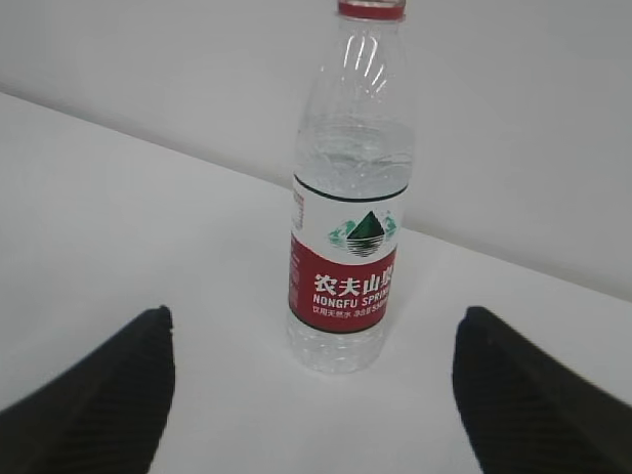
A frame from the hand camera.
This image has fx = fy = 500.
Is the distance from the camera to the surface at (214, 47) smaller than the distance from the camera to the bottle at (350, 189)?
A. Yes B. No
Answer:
B. No
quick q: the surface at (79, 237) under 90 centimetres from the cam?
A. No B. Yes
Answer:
B. Yes
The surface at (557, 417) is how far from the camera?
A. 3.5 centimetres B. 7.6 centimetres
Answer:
B. 7.6 centimetres
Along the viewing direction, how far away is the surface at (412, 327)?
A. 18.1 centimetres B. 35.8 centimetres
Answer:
B. 35.8 centimetres
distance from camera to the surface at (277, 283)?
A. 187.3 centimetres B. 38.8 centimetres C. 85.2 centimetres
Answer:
B. 38.8 centimetres
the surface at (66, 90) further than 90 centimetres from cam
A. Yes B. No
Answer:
B. No
